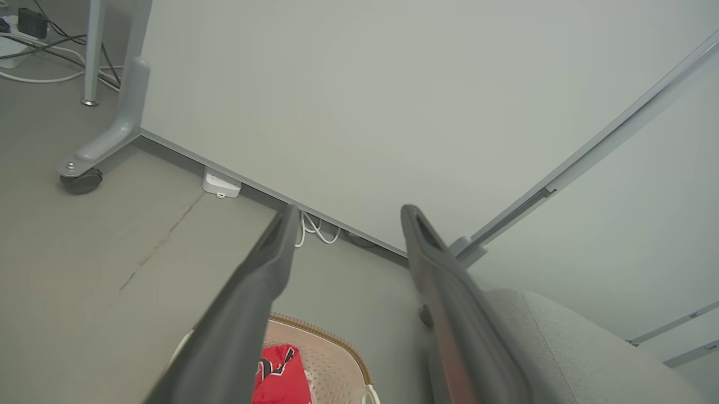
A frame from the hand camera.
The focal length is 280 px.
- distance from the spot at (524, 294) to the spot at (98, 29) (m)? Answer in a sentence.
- Measured in 3D, the distance from the spot at (524, 294) to the spot at (98, 29) is 1.170 metres.
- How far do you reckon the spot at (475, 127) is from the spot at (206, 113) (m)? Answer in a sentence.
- The 3D distance between the spot at (475, 127) and the spot at (206, 113) comes to 0.632 metres.
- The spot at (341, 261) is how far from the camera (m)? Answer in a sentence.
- The estimated depth of the spot at (341, 261) from the camera is 0.834 metres.
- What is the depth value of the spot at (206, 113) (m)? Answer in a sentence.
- The distance between the lens and the spot at (206, 113) is 0.629 metres.
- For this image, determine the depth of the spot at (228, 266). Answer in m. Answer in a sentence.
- From the lens, the spot at (228, 266) is about 0.617 metres away.
